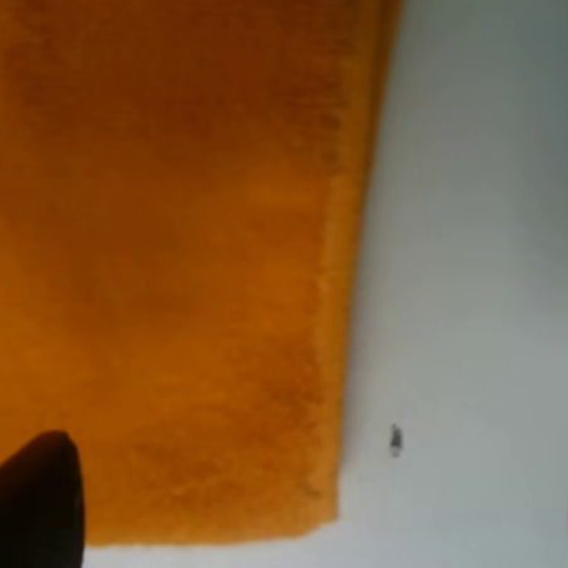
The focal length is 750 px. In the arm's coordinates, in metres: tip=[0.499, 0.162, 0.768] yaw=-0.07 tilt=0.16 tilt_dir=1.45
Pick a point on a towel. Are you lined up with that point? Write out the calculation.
Towel: at (132, 149)
Going straight down, the gripper lands at: (316, 404)
Error right in the image ~ -0.031 m
Error up in the image ~ 0.048 m
Image right, in the arm's axes = (cos(yaw), sin(yaw)) = (cos(-0.07), sin(-0.07)) = (0.998, -0.070)
Image up, in the arm's axes = (-sin(yaw), cos(yaw)) = (0.070, 0.998)
Move = error right * image right + error up * image up = -0.031 * (0.998, -0.070) + 0.048 * (0.070, 0.998) = (-0.028, 0.050) m
New position = tip + move = (0.499, 0.162) + (-0.028, 0.050) = (0.471, 0.212) m
Distance to move = sqrt((-0.028)**2 + 0.050**2) = 0.057 m
Lined up (within 0.02 m)? 0.057 >= 0.02, so no
